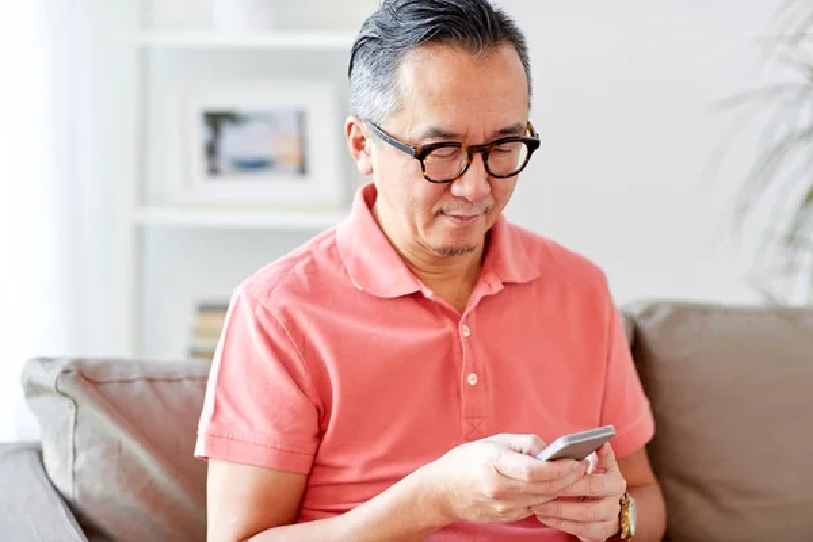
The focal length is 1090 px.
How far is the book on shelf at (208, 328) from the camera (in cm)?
269.7
